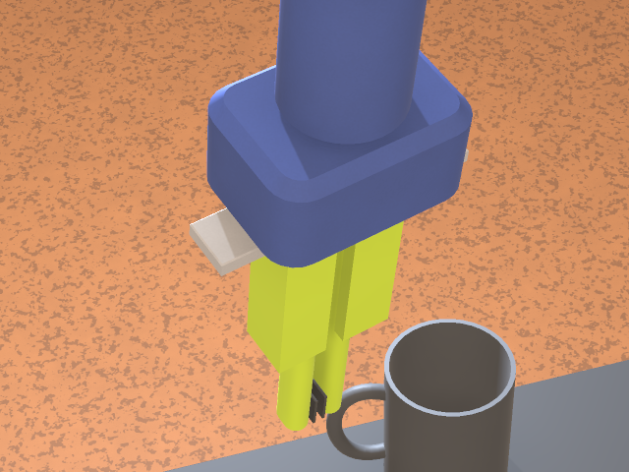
what is distance of pixel x=184, y=352 to the camera
In m, please. A rough figure will do. Answer in a sentence. -> From where the picture was taken, pixel x=184, y=352 is about 2.01 m away.
Distance of pixel x=446, y=324 relative to pixel x=184, y=352? In m, please. A rough figure will do. Answer in a sentence. -> Pixel x=184, y=352 and pixel x=446, y=324 are 0.99 m apart.
Which has more distance from the camera: the mug at x=440, y=383 or pixel x=307, y=329? Answer in a sentence. -> Between pixel x=307, y=329 and the mug at x=440, y=383, the one lying at greater depth is the mug at x=440, y=383.
